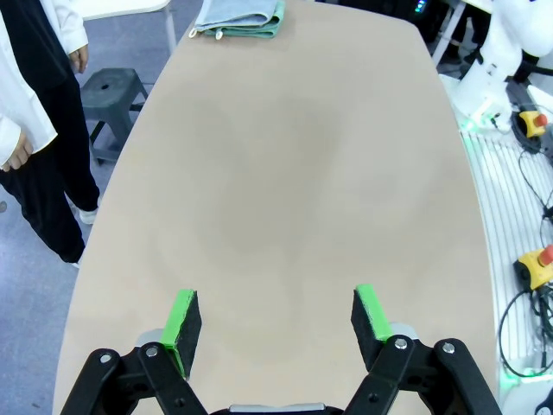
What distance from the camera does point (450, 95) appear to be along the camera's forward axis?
2.577ft

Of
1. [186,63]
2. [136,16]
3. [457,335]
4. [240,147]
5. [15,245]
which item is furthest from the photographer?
[136,16]

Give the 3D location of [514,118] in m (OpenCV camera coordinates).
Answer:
(0.766, -0.306, 0.762)

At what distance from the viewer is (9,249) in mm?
1231

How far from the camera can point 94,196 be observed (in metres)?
1.20

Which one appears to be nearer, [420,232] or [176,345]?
[176,345]

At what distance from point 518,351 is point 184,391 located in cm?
70.4

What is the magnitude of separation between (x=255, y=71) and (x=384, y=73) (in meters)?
0.28

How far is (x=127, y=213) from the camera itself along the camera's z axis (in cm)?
41.0

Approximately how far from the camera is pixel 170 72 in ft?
1.82

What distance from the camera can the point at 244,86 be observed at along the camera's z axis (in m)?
0.54

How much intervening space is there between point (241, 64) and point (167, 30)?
739 millimetres

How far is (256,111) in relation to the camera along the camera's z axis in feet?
1.67

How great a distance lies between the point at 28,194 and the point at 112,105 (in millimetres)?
612

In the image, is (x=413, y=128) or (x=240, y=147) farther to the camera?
(x=413, y=128)

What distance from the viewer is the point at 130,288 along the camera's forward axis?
0.36 metres

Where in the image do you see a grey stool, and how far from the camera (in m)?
[108,92], 1.178 m

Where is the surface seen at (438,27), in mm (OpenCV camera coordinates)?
(1277, -1461, 1913)
